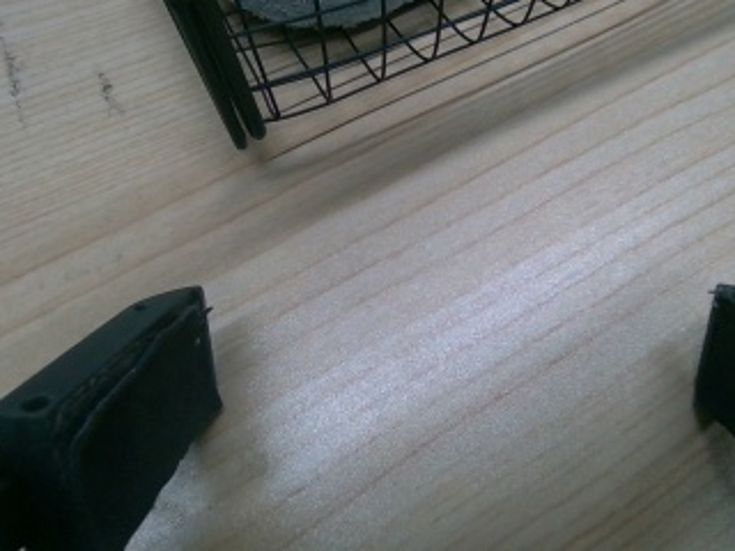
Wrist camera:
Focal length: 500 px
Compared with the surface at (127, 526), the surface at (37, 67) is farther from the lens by seven centimetres.
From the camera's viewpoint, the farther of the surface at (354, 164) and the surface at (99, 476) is the surface at (354, 164).
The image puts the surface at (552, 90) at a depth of thirteen centimetres.
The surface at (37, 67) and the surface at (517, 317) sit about fourteen centimetres from each other.
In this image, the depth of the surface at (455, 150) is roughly twelve centimetres.
